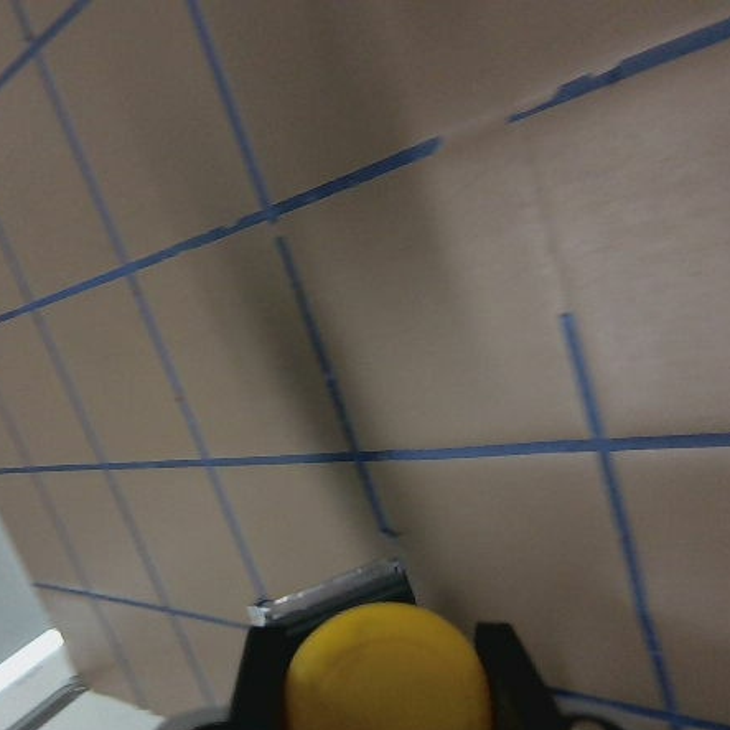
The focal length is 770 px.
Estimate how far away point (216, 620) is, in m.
1.06
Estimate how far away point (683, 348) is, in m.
0.49
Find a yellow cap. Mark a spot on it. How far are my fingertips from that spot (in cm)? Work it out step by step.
Where the fingertips would meet: pixel (379, 671), depth ≈ 16.0 cm
Yellow cap: pixel (388, 687), depth ≈ 13.2 cm
Forward = object depth - fingertip depth = 13.2 - 16.0 = -2.8 cm
Right of the fingertips ≈ -0.1 cm
Down from the fingertips ≈ -0.7 cm
Straight-line distance = sqrt(forward^2 + right^2 + down^2) = sqrt((-2.8)^2 + (-0.1)^2 + (-0.7)^2) = 2.9 cm
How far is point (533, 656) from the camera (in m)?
0.69
